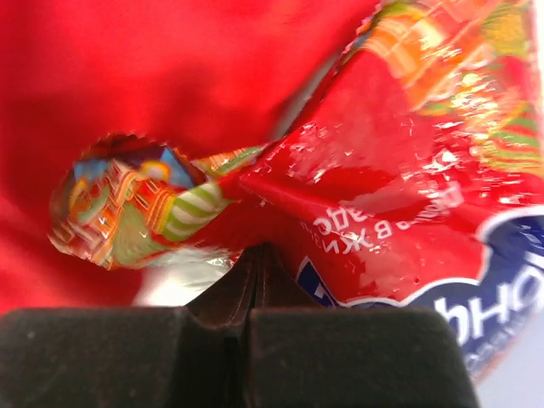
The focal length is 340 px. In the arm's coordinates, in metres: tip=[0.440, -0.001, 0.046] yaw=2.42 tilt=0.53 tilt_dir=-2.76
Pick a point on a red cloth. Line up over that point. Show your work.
Red cloth: pixel (195, 74)
Where the gripper would land: (247, 219)
Gap right in the image: about -0.019 m
Gap up in the image: about 0.074 m
Image right, in the arm's axes = (cos(yaw), sin(yaw)) = (cos(2.42), sin(2.42)) = (-0.751, 0.661)
Image up, in the arm's axes = (-sin(yaw), cos(yaw)) = (-0.661, -0.751)
Move = gap right * image right + gap up * image up = -0.019 * (-0.751, 0.661) + 0.074 * (-0.661, -0.751) = (-0.035, -0.068) m
New position = tip + move = (0.440, -0.001) + (-0.035, -0.068) = (0.405, -0.069) m
Length of the move = sqrt((-0.035)^2 + (-0.068)^2) = 0.076 m
Already lined up (within 0.02 m)? 0.076 >= 0.02, so no
